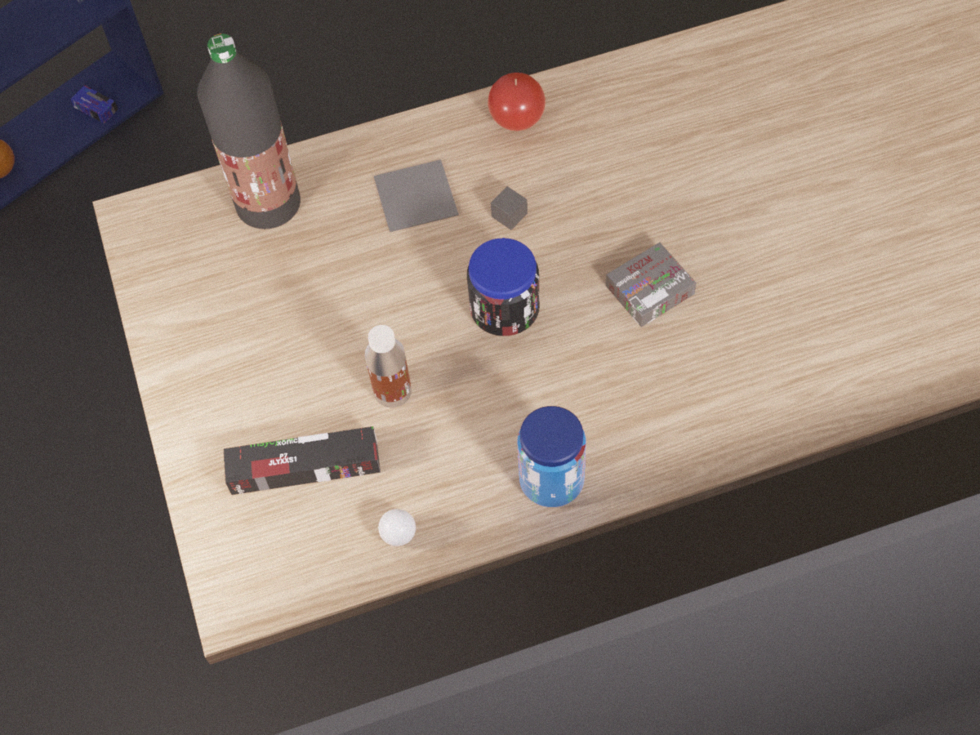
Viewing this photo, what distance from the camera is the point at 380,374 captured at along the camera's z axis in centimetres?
168.5

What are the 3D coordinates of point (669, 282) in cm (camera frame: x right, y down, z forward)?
(22.5, -10.7, 179.7)

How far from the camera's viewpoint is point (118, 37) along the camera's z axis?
2.910 meters

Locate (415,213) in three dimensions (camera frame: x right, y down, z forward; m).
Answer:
(-0.099, -0.204, 1.895)

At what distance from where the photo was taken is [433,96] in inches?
115.14

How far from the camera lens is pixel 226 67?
1.658 meters

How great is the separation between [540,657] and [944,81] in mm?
1059

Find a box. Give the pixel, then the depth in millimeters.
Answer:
[650, 284], 1797 millimeters

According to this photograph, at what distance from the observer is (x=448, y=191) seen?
191.0cm

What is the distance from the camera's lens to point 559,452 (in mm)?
1583

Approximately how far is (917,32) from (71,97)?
5.709 feet

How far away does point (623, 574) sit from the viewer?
2.410 meters

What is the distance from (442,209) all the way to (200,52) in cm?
131.7

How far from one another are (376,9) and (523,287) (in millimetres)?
1512

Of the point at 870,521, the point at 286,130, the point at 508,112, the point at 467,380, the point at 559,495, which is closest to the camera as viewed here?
the point at 559,495

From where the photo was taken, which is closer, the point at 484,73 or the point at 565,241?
the point at 565,241

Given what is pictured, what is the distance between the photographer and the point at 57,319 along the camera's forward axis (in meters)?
2.700

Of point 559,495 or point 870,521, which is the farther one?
point 870,521
